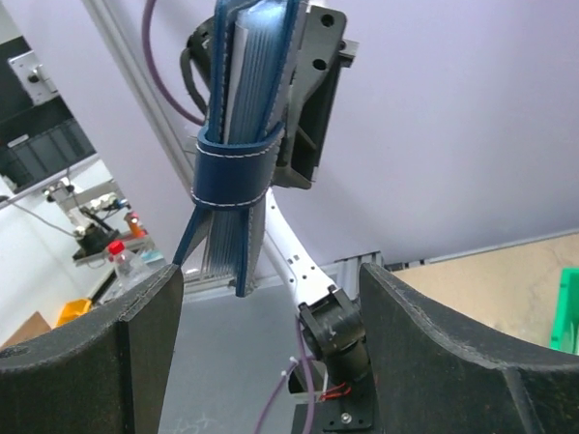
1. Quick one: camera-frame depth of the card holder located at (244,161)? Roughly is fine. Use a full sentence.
The z-distance from the camera to the card holder located at (244,161) is 12 cm.
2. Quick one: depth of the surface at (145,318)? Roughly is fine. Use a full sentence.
The z-distance from the camera to the surface at (145,318) is 10 cm.
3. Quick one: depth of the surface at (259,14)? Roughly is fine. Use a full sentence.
The z-distance from the camera to the surface at (259,14) is 11 cm.
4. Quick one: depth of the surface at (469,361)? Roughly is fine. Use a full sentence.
The z-distance from the camera to the surface at (469,361) is 7 cm.
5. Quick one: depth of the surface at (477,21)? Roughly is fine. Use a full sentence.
The z-distance from the camera to the surface at (477,21) is 63 cm.
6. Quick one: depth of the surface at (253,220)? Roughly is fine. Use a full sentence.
The z-distance from the camera to the surface at (253,220) is 14 cm.
